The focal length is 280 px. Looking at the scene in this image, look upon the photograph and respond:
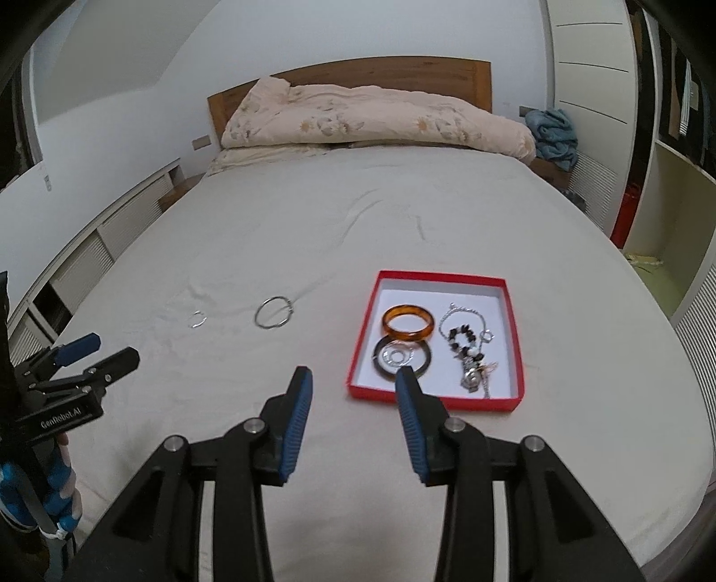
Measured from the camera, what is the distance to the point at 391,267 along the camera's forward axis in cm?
49.4

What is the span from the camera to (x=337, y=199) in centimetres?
74.7

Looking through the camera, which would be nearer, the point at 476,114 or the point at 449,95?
the point at 476,114

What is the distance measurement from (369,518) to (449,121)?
1379 mm

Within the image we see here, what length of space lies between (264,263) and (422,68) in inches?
59.94

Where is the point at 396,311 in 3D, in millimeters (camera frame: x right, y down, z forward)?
(62, 15, 403)

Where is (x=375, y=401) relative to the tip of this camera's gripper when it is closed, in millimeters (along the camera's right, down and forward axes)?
(24, 84, 187)

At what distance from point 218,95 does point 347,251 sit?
1.72 metres

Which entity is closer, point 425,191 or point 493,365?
point 493,365

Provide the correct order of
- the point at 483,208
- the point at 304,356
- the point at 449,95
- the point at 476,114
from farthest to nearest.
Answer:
the point at 449,95 → the point at 476,114 → the point at 483,208 → the point at 304,356

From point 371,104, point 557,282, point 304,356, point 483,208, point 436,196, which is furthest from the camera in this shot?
point 371,104

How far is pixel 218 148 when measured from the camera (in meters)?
1.62

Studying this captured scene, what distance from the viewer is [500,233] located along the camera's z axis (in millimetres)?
544

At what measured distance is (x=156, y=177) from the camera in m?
1.46

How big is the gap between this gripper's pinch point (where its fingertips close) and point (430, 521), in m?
0.21

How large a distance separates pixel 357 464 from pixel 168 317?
46.8 cm

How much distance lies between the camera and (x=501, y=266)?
46.5 cm

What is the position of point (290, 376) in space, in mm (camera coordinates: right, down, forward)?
(-87, 101, 356)

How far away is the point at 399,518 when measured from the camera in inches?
8.32

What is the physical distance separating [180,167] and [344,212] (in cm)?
192.1

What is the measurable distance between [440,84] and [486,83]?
0.30 meters

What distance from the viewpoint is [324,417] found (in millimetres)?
308

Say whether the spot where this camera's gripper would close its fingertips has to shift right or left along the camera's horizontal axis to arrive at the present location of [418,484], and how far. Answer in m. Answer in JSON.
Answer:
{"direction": "right", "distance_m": 0.066}

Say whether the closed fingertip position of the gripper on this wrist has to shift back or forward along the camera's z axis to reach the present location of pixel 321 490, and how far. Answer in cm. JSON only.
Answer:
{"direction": "forward", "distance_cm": 11.4}

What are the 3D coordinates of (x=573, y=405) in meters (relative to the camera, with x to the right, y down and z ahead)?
(0.286, 0.136, 0.255)

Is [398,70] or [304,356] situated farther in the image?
[398,70]

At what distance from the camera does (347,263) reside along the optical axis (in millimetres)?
520
